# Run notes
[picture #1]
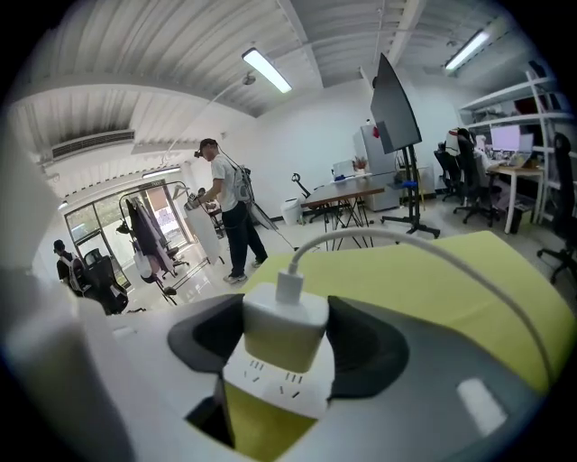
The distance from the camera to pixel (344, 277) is 23 cm.
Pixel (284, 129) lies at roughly 271 cm from the camera.
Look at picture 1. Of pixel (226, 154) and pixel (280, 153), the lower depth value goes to pixel (280, 153).
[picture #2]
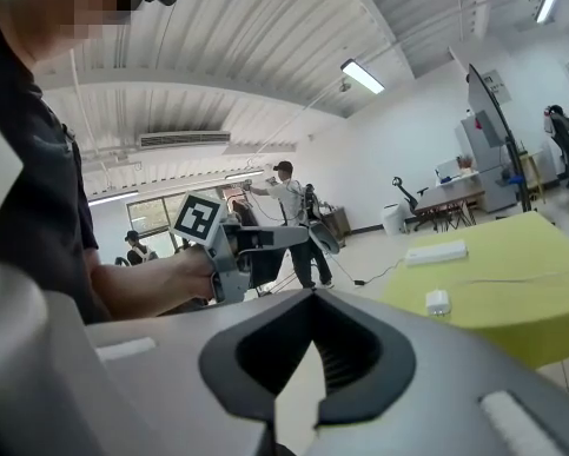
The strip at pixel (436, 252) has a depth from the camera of 49 cm.
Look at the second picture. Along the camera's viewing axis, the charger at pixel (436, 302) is 32 cm out.
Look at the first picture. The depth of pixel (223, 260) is 235 cm.
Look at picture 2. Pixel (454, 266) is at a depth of 41 cm.
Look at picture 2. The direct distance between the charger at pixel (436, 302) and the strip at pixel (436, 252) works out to 26 cm.
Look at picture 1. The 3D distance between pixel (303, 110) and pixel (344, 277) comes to 346 cm.
